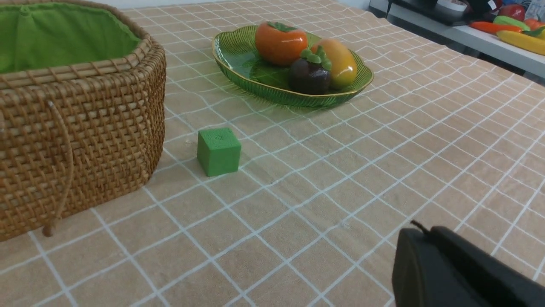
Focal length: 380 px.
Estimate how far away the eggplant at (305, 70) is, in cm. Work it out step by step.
True span ≈ 6.1 cm
Opposite edges: (288, 70), (330, 70)
Span in the image = 330 − 288 = 42 px
Depth = focal length × true span / span in the image = 380 × 6.1 / 42 = 55.2 cm
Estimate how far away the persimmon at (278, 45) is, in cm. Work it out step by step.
True span ≈ 6.3 cm
Opposite edges: (273, 64), (285, 25)
Span in the image = √((285 − 273)² + (64 − 25)²) = 41 px
Depth = focal length × true span / span in the image = 380 × 6.3 / 41 = 58.4 cm
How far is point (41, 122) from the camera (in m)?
0.267
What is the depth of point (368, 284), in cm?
32.8
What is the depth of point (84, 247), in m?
0.306
